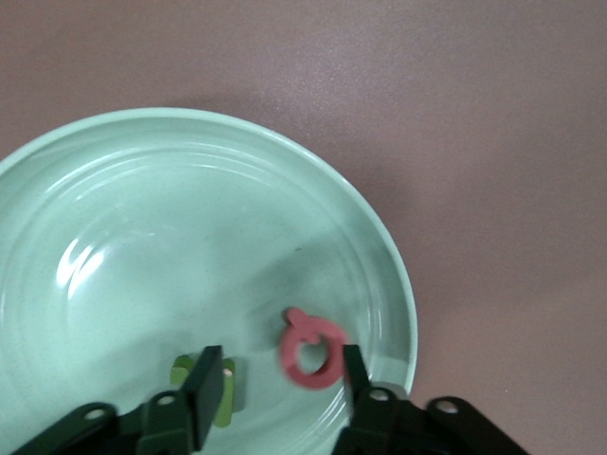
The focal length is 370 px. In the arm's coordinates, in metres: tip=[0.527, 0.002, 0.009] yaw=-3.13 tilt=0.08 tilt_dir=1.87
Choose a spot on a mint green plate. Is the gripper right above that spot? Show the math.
Mint green plate: at (163, 231)
Where the gripper would land: (281, 352)
Gap right in the image ≈ -0.050 m
Gap up in the image ≈ 0.059 m
Image right, in the arm's axes = (cos(yaw), sin(yaw)) = (cos(-3.13), sin(-3.13)) = (-1.000, -0.012)
Image up, in the arm's axes = (-sin(yaw), cos(yaw)) = (0.012, -1.000)
Move = gap right · image right + gap up · image up = -0.050 · (-1.000, -0.012) + 0.059 · (0.012, -1.000) = (0.051, -0.058) m
Target = tip + move = (0.527, 0.002) + (0.051, -0.058) = (0.578, -0.056) m
Distance to move = √(0.051² + (-0.058)²) = 0.077 m
Lined up (within 0.02 m)? 0.077 ≥ 0.02, so no
